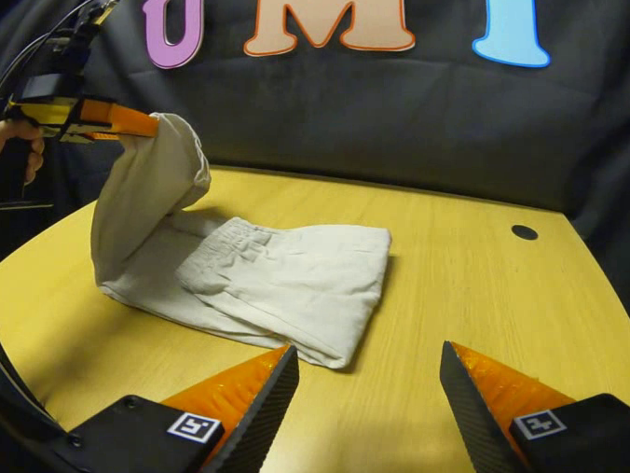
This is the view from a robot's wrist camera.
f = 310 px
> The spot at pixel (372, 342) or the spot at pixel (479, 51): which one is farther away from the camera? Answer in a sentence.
Of the pair the spot at pixel (372, 342) and the spot at pixel (479, 51), the one farther out is the spot at pixel (479, 51).
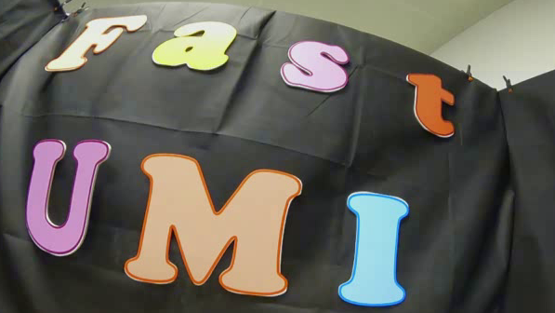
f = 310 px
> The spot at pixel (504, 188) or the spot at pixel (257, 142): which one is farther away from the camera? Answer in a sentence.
Of the pair the spot at pixel (504, 188) and the spot at pixel (257, 142), the one farther out is the spot at pixel (504, 188).
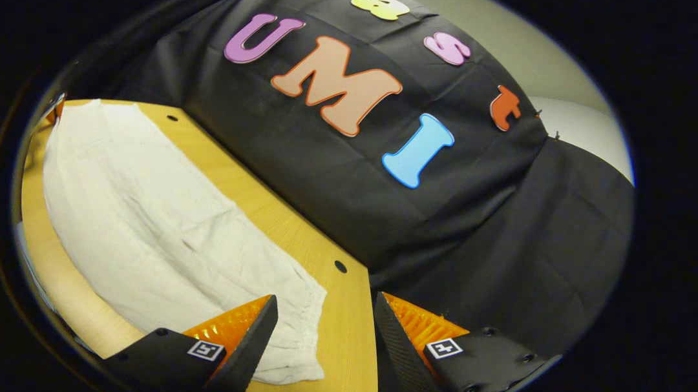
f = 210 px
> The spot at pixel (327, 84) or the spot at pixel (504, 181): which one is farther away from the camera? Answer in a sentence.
Of the pair the spot at pixel (327, 84) and the spot at pixel (504, 181), the one farther out is the spot at pixel (504, 181).
